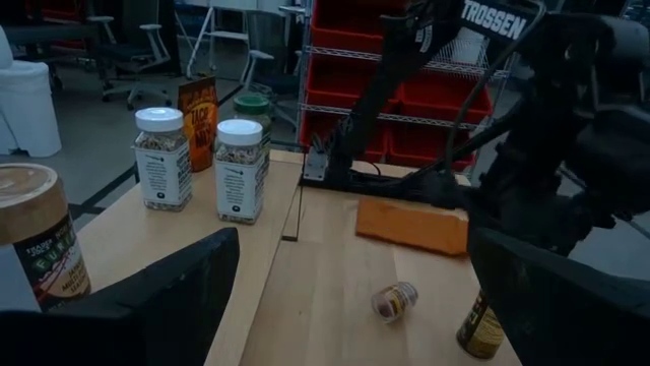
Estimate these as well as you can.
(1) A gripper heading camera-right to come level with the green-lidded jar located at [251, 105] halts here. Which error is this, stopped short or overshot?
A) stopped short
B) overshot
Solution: B
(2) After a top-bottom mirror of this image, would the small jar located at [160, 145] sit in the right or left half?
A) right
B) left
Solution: B
